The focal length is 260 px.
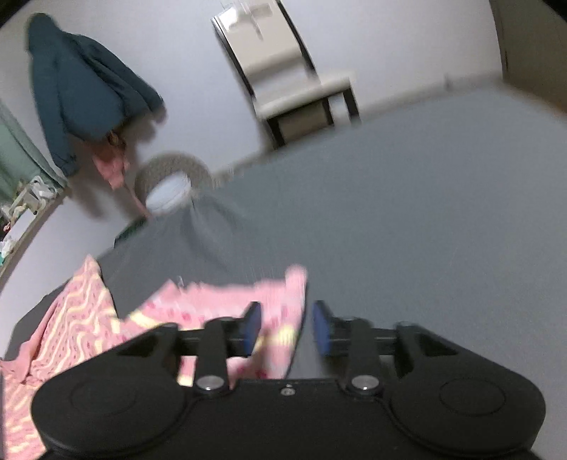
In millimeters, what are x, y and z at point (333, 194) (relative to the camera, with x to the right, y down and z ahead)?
(50, -59, 292)

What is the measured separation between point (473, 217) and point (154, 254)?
1.285ft

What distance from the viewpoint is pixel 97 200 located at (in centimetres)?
118.5

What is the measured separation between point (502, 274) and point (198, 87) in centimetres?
147.2

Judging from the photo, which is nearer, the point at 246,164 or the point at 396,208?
the point at 396,208

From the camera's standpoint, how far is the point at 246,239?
0.288 meters

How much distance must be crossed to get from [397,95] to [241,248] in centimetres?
162.4

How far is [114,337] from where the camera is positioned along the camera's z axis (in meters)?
0.210

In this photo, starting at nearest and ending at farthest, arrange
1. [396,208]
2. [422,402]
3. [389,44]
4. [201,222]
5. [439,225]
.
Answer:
[422,402]
[439,225]
[396,208]
[201,222]
[389,44]

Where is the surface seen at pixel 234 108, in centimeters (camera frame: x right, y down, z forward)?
(-30.0, -75.0, 128.0)

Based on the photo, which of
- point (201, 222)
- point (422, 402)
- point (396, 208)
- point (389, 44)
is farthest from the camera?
point (389, 44)

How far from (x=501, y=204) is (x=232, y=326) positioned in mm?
254

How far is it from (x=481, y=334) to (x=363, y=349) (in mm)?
117

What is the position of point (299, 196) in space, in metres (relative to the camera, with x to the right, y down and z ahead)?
(0.012, -0.060, 0.313)

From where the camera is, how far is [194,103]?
3.960 ft

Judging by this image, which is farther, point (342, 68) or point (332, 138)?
point (342, 68)

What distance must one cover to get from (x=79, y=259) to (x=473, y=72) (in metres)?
2.747

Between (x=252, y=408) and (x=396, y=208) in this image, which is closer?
(x=252, y=408)

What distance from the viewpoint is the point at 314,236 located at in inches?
10.03

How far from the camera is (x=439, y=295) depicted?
16.2cm

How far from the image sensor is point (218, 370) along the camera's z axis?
6.1 cm

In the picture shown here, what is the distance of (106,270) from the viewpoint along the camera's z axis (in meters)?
0.380

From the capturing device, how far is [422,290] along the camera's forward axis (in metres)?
0.171
